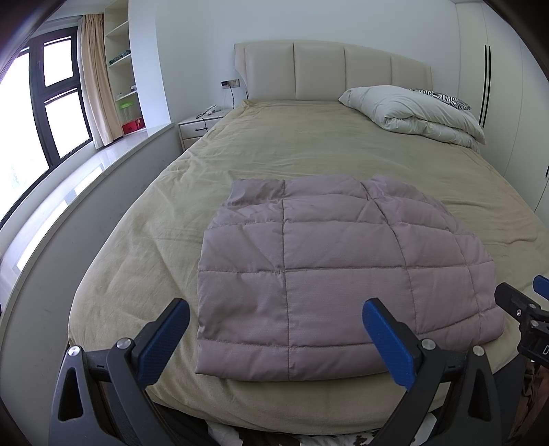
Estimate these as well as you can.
Prompt: Looking at this photo, is the bed located at (308, 147) or the spot at (262, 65) farther from where the picture was taken? Use a full sentence.
Response: Of the pair the bed located at (308, 147) and the spot at (262, 65), the one farther out is the spot at (262, 65).

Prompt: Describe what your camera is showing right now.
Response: A bedroom with a large bed covered in a pale yellow-beige spread, a quilted mauve-grey item laid flat on it, a folded white duvet near the headboard, a window on the left and black and blue gripper fingers along the bottom and right edges.

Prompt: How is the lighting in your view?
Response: Bright, with daylight from the window.

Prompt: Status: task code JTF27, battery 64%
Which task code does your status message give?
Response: The task code is JTF27.

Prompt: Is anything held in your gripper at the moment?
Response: No, nothing appears to be held between the gripper fingers.

Prompt: What's the range from the camera to the spot at (128, 215), in mm? A rough figure will do. Use a full sentence.
Response: The range from the camera to the spot at (128, 215) is 453 millimeters.

